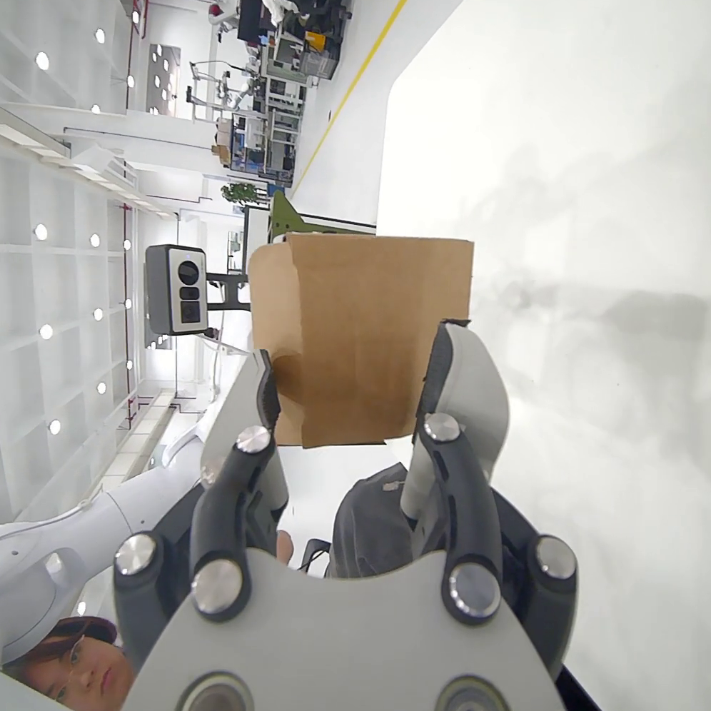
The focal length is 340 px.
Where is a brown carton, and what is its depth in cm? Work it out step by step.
Pixel: (347, 315)
Endpoints: (360, 235), (360, 442)
Size in the image = 442 − 235 = 207 px
True size ≈ 7.5 cm
Distance from the camera = focal length × true size / size in the image = 340 × 7.5 / 207 = 12.3 cm
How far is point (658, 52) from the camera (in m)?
0.18
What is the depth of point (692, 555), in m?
0.16
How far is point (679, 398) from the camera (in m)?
0.17
